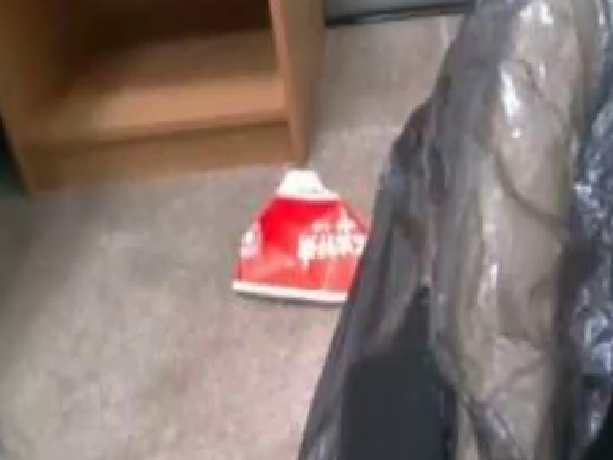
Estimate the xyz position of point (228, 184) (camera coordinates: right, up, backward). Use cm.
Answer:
(-10.1, 4.4, -108.3)

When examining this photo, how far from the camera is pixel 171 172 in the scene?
1.123m

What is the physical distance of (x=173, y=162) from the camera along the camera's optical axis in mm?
1120

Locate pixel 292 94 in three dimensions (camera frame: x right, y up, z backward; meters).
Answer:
(-0.015, 0.131, -1.042)

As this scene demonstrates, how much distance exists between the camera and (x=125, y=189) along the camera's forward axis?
3.653 feet

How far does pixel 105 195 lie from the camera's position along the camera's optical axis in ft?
3.639

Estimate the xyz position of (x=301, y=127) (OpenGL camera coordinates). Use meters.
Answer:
(-0.003, 0.103, -1.086)

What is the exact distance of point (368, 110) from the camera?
3.788 ft

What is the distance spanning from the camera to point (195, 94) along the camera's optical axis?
113.0cm

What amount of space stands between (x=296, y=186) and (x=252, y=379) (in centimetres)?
18.9

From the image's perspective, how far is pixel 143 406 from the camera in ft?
2.776

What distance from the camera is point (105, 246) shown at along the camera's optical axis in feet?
3.409

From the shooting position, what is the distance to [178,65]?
1194 mm
